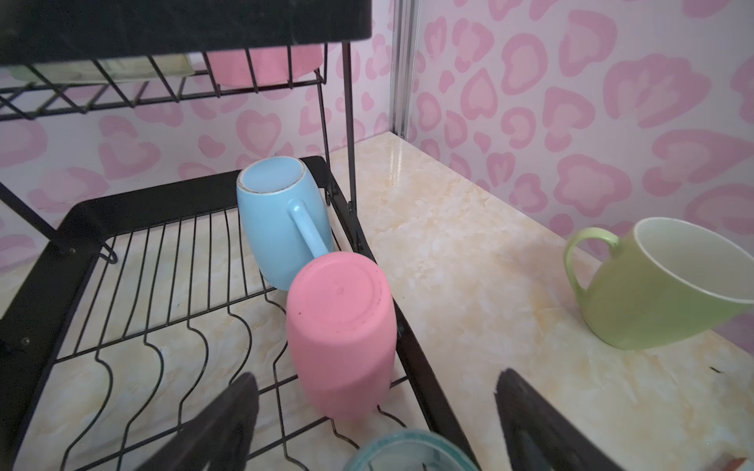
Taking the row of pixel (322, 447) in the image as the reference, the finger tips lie above it.
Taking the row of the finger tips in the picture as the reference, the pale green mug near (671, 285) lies above it.
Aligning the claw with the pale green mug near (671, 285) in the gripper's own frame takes 0.218 metres right and 0.029 metres down.
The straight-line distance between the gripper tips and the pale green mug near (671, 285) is 0.241 metres.
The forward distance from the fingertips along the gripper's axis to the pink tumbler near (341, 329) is 0.039 metres.
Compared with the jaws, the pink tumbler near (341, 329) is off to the left.
